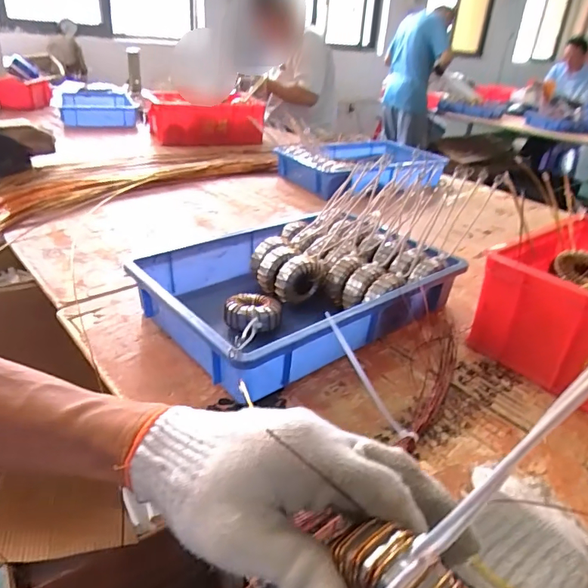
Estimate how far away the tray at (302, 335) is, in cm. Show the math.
Opposite edges: (170, 335), (463, 260)
Real size ≈ 44.3 cm
Apparent size = √((463 − 170)² + (335 − 260)²) = 302 px
Focal length ≈ 470 px
Distance from the camera = focal length × real size / apparent size = 470 × 44.3 / 302 = 68.9 cm
